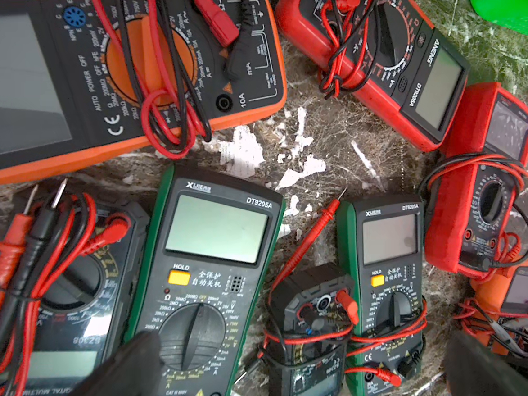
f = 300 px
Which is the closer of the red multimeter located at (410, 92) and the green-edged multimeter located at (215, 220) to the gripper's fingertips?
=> the green-edged multimeter
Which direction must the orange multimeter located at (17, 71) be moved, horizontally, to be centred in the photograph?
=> right
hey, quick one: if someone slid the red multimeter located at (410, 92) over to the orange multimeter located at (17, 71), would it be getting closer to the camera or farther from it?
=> closer
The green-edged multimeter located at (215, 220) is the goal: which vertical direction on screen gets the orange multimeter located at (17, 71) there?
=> down
